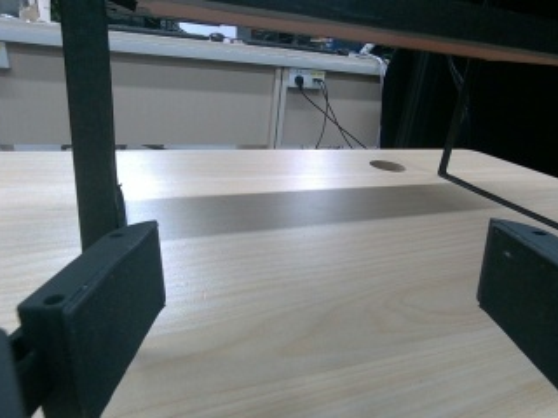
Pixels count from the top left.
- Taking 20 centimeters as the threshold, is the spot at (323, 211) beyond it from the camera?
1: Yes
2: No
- 1: Yes
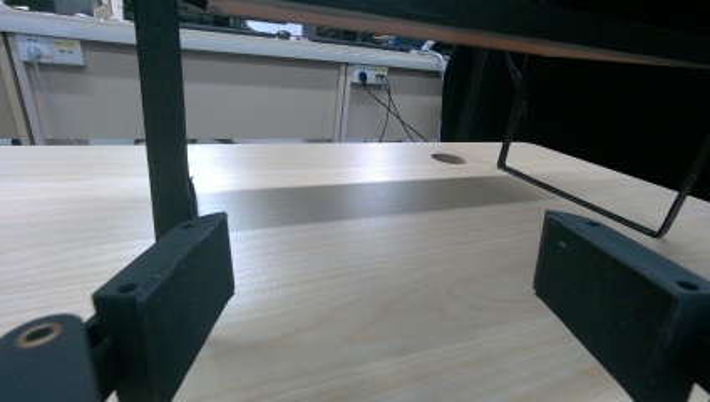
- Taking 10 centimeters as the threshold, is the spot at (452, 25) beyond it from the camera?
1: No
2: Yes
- 2: Yes
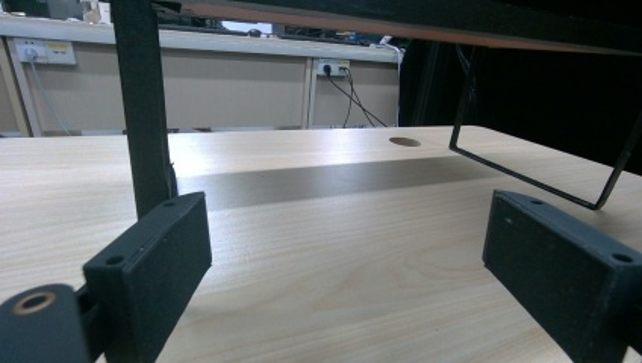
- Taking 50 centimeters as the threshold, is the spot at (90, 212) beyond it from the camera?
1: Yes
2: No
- 2: No
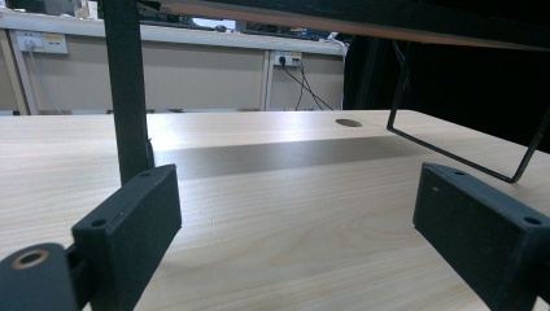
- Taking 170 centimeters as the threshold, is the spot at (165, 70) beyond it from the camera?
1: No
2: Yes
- 1: No
